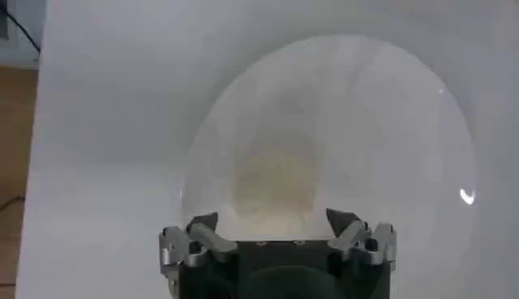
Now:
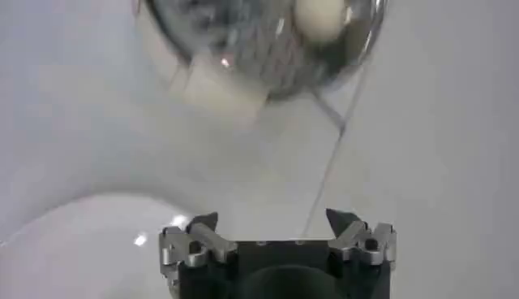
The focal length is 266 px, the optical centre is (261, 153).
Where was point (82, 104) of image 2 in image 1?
out of view
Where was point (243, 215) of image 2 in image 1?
[486, 67]
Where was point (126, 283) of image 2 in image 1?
[350, 185]
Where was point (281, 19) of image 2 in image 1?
out of view
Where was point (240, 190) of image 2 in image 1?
[476, 25]
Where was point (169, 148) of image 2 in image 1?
out of view
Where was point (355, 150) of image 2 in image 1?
out of view
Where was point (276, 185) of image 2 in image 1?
out of view
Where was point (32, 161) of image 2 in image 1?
[196, 15]
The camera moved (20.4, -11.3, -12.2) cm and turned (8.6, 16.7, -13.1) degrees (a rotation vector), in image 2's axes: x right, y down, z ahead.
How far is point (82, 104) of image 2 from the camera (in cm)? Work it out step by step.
Same point in image 1: out of view, so can't triangulate
Depth by eye ≈ 36.7 cm
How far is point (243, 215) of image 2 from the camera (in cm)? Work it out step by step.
Same point in image 1: (486, 67)
Lens distortion: small
Without the rotation = (486, 67) rotated by (-8.6, -16.7, 13.1) degrees = (381, 155)
Parallax in x = 381 - 243 = 138 px
Pixels from centre = 381 - 261 = 120 px
Depth = (focal length · move right - pixels from centre · move ahead) / parallax = (266 · 20.4 - 120 · (-12.2)) / 138 = (5426.4 - (-1464)) / 138 = 6890.4 / 138 = 49.9 cm
